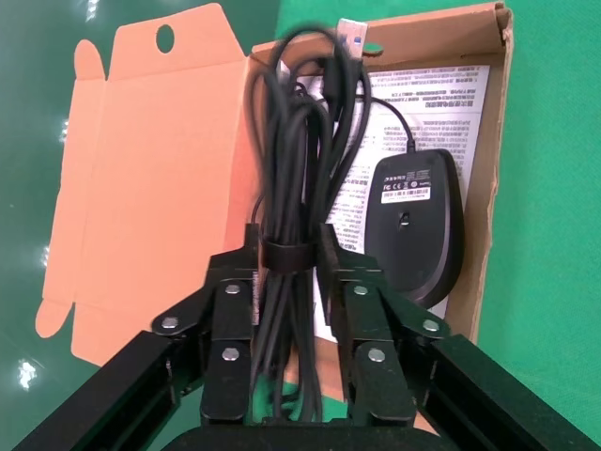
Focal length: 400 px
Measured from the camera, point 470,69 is 0.250 metres away.
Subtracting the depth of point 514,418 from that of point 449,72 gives 0.172 metres.
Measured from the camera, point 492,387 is 0.090 metres away.
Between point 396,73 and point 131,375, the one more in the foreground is point 131,375.
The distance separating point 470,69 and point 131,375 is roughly 0.247 metres.
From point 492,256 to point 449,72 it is 0.112 metres.
